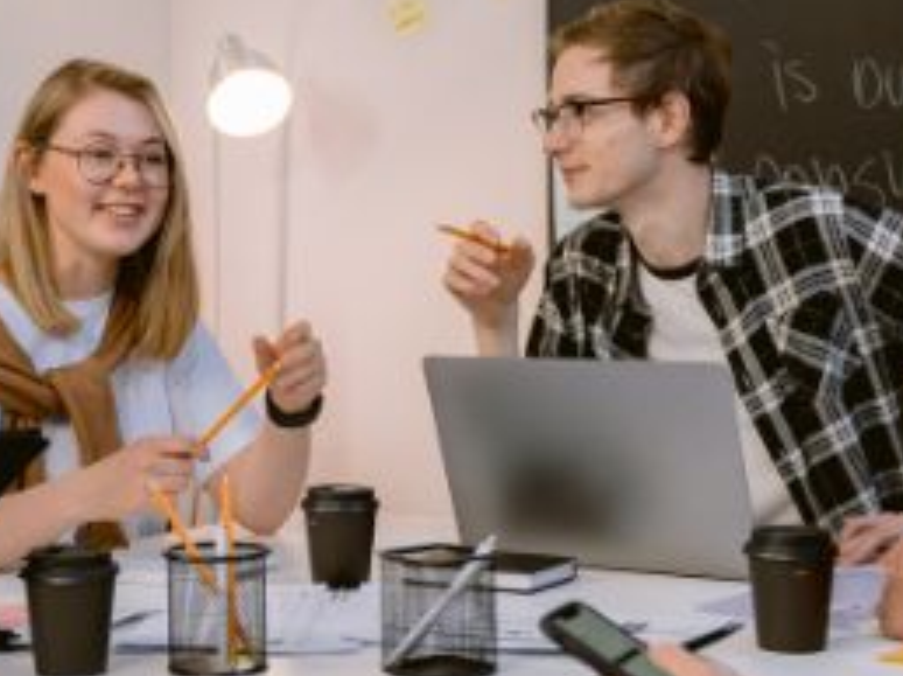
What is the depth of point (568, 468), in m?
1.825
